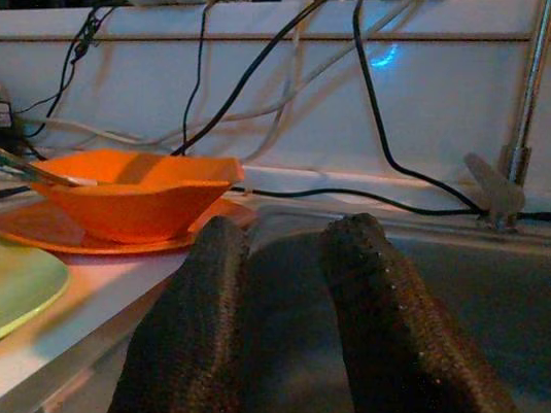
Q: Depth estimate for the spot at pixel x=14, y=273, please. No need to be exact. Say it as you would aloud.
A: twenty-four centimetres
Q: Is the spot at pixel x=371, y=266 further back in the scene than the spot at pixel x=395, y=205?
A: nope
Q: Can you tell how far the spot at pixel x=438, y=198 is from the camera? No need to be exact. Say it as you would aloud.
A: forty-eight centimetres
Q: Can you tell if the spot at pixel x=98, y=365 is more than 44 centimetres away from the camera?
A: nope
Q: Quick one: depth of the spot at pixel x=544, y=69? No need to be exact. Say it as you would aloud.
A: forty-three centimetres
